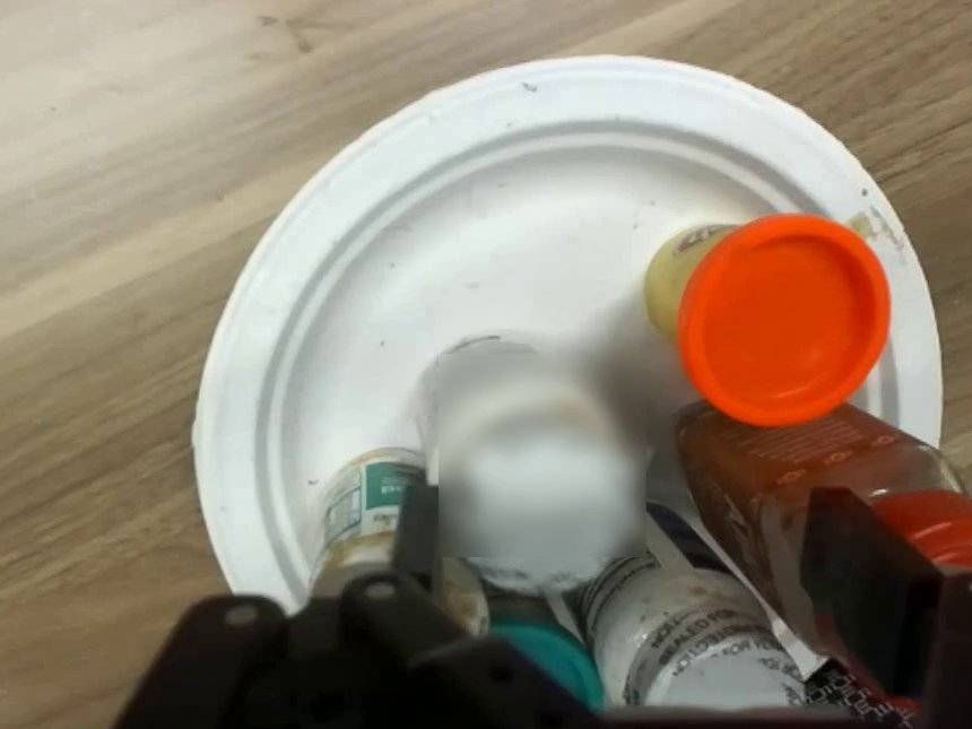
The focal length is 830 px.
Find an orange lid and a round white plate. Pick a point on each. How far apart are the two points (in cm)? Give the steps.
Orange lid: pixel (783, 318), depth ≈ 19.7 cm
Round white plate: pixel (483, 222), depth ≈ 23.4 cm
Gap across the image ≈ 7.8 cm
Depth gap = 23.4 - 19.7 = 3.7 cm
Total distance = √(gap across the image² + depth gap²) = √(7.8² + 3.7²) = 8.6 cm
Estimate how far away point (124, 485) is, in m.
0.25
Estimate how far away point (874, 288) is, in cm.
19.4
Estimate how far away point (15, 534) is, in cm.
25.1
